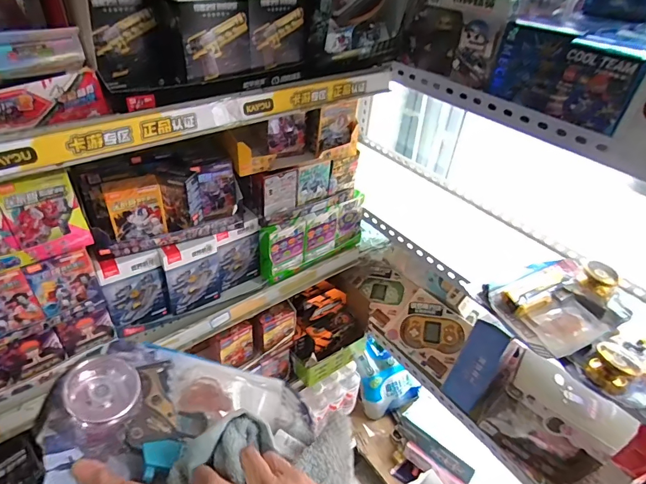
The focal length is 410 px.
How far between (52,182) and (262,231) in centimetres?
35.0

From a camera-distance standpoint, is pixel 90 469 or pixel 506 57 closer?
pixel 90 469

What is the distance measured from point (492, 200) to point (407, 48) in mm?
567

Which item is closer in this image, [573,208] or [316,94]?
[316,94]

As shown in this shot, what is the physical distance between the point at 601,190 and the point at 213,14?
0.74 meters

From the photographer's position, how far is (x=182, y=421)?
14.41 inches

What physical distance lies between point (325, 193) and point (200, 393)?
47.7 cm

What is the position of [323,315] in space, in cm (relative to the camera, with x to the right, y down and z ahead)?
(0.0, 16.9, 95.6)

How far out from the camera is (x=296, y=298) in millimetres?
985

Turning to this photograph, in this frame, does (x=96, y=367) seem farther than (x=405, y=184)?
No

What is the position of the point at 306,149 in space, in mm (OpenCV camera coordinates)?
(-30, -166, 743)

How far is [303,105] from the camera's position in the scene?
59.9 centimetres

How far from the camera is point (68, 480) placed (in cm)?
31.0

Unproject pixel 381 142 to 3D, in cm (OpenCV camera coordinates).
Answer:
(18.6, -31.6, 132.2)

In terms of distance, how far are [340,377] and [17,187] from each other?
94.2 centimetres

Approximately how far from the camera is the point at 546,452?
2.619 feet

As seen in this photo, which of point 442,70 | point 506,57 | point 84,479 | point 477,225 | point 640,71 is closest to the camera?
point 84,479

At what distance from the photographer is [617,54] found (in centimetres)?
45.2

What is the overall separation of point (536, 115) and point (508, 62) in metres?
0.09

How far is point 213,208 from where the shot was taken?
0.70 meters

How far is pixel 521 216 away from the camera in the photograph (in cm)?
103.9

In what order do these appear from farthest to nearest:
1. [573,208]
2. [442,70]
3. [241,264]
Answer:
[573,208] → [241,264] → [442,70]

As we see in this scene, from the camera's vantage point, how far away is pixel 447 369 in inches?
36.20
